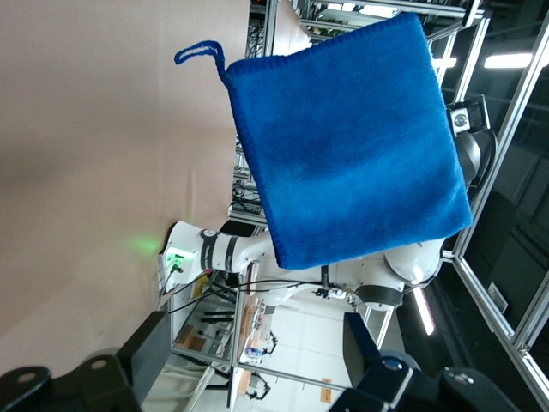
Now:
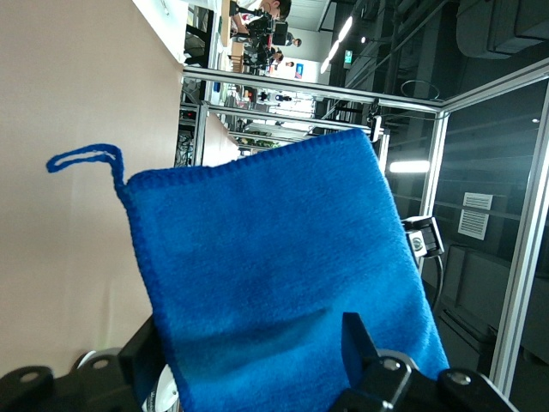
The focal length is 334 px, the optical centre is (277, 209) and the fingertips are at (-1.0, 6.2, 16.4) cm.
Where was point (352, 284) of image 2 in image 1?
[394, 147]
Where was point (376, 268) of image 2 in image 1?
[414, 135]
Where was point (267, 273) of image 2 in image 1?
[328, 136]
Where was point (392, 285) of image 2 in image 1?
[428, 150]
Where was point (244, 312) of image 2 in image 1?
[311, 163]
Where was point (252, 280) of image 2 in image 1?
[317, 142]
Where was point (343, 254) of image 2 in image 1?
[387, 123]
